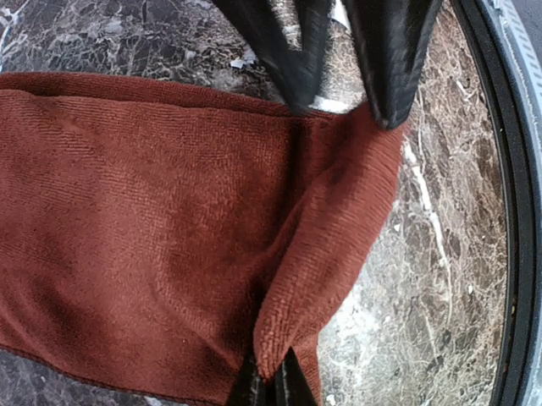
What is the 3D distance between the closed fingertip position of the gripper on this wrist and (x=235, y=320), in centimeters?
1.8

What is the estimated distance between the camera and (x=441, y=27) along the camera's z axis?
159 millimetres

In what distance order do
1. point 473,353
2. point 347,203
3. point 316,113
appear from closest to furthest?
1. point 347,203
2. point 316,113
3. point 473,353

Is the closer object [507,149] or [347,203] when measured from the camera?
[347,203]

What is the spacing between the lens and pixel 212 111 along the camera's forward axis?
0.351 feet

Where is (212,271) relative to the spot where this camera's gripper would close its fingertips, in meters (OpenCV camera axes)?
(-0.021, -0.030, 0.008)

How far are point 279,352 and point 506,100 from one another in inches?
9.45

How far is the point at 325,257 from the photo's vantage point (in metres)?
0.090

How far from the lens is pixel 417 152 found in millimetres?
143

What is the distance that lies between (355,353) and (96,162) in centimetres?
14.5

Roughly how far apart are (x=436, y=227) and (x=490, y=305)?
0.077 metres

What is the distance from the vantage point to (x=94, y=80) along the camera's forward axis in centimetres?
10.7

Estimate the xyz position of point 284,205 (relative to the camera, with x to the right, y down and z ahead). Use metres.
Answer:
(0.008, 0.000, 0.108)

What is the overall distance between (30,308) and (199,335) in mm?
74

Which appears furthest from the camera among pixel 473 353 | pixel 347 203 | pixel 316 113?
pixel 473 353

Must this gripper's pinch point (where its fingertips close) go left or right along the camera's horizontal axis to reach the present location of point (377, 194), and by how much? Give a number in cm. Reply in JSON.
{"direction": "right", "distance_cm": 3.6}

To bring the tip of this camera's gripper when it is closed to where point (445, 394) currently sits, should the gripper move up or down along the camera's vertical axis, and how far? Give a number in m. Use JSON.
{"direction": "down", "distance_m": 0.068}

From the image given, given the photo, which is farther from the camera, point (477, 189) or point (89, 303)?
point (477, 189)

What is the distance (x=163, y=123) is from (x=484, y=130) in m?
0.197

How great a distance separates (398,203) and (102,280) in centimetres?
13.9

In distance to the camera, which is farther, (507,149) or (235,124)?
(507,149)

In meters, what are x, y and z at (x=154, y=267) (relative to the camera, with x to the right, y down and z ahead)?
(-0.039, 0.023, 0.098)

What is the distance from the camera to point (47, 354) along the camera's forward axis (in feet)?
0.291

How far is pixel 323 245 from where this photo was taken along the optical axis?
0.296 feet

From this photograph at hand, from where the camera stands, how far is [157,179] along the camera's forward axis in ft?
0.330

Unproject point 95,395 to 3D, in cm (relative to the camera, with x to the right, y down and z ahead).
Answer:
(-8.5, 9.6, 10.7)

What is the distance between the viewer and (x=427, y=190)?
0.141m
